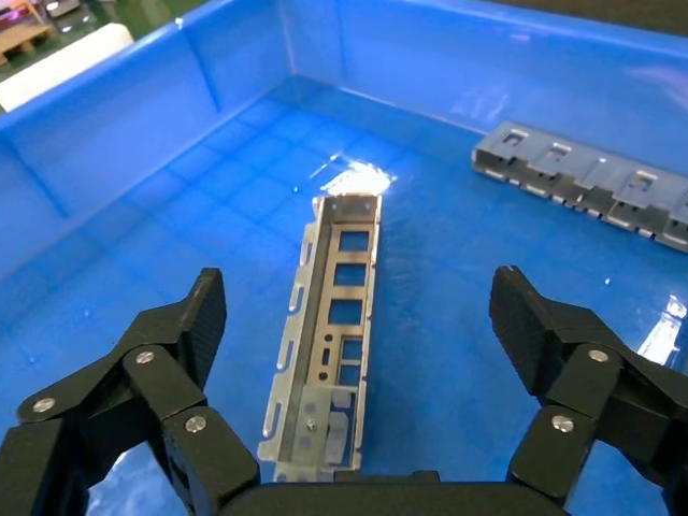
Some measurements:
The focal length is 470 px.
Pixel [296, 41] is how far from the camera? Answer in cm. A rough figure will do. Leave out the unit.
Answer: 34
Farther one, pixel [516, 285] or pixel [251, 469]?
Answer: pixel [516, 285]
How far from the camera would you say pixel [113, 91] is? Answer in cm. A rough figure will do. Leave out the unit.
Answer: 26
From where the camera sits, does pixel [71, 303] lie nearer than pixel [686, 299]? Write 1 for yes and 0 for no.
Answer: 0
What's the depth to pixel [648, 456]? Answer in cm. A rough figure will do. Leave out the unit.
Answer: 10
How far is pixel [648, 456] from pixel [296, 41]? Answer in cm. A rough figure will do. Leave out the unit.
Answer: 32
